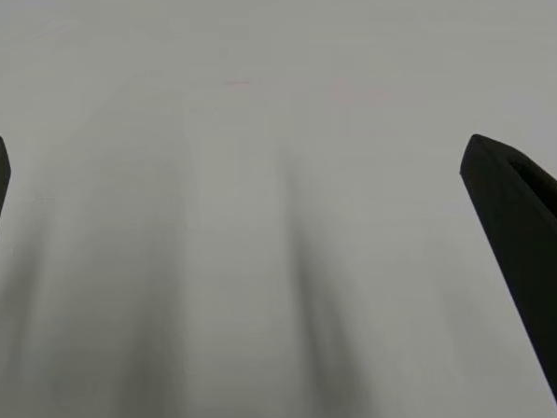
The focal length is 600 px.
> Depth check: which is nearer the camera, the spot at pixel 293,413 or the spot at pixel 5,215?
The spot at pixel 293,413.
> Please determine whether the spot at pixel 436,397 is closer to the camera than the spot at pixel 521,285.
No.
> Determine the distance from the spot at pixel 521,285 to the spot at pixel 64,260. Round it.
Approximately 0.17 m.
> How far does the spot at pixel 64,260 lie from the point of view of this shot? Round it.
Approximately 0.23 m.
> Find the depth of the spot at pixel 85,178. Round it.
Approximately 0.26 m.
> How far is the spot at pixel 48,66 from me, looking through this camera? Round it.
Approximately 0.32 m.
